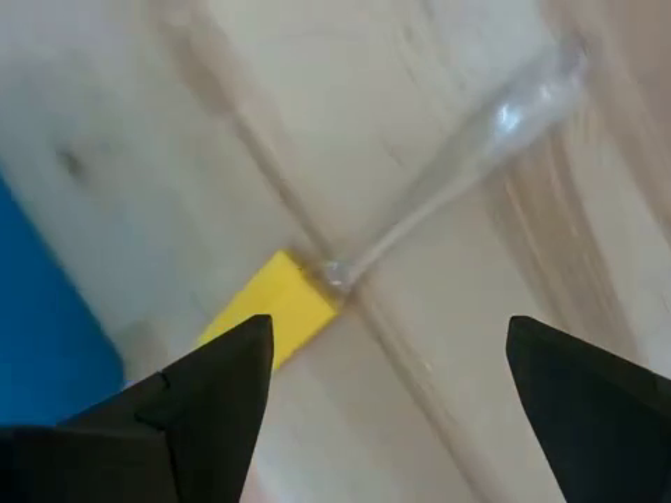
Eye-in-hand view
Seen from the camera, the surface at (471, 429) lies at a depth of 7 in.
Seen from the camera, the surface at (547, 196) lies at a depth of 6 in.
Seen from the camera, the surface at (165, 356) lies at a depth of 8 in.
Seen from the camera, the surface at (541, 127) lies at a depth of 6 in.
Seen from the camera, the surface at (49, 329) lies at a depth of 7 in.
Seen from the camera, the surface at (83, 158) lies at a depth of 7 in.
